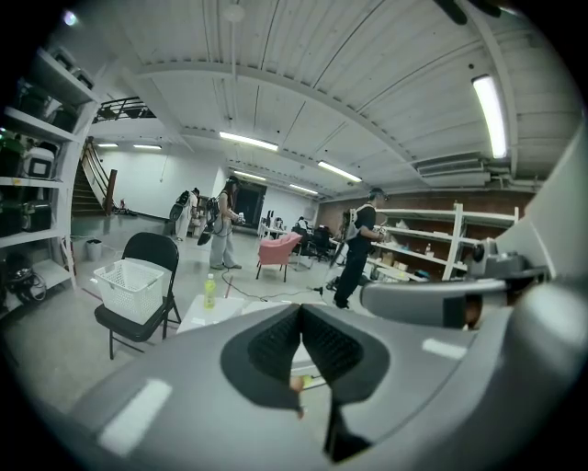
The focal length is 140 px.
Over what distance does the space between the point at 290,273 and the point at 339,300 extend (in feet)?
4.039

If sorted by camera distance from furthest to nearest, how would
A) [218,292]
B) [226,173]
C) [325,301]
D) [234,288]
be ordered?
[226,173] > [325,301] > [234,288] > [218,292]

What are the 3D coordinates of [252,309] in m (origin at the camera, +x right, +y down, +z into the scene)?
(-0.303, 0.486, 0.817)

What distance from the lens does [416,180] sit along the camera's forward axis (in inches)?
108.98

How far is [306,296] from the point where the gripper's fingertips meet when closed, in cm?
206.2

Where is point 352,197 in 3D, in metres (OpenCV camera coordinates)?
(2.051, -1.454, 4.992)

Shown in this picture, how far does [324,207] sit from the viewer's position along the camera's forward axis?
6.209 meters

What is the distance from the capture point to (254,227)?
5499 mm

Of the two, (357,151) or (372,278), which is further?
(372,278)

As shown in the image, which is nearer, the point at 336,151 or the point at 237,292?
the point at 237,292

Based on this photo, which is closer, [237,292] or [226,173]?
[237,292]

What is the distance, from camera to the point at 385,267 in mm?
2678

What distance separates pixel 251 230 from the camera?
5522mm

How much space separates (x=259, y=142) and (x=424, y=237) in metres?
3.853

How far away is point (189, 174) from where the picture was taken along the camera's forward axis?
3488 millimetres

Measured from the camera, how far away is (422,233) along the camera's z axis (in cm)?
205.3

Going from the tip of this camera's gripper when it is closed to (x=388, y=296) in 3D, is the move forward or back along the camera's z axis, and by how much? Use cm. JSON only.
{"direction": "back", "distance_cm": 2.7}

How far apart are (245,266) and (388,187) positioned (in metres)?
4.540

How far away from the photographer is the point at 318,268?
3.638 metres

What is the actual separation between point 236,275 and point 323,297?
1.446 meters

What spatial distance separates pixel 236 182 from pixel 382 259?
3406mm

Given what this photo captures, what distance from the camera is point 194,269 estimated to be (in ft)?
6.184

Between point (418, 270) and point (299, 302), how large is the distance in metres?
2.267

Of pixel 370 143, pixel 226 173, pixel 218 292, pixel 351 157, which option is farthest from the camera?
pixel 226 173

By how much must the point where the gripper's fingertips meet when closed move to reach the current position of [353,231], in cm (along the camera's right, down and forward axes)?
(70.1, -10.5, 161.7)

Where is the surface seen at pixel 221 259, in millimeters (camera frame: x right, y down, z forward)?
(-1309, 419, 2170)

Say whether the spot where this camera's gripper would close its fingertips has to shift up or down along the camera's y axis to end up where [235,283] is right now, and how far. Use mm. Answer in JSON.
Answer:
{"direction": "down", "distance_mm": 652}
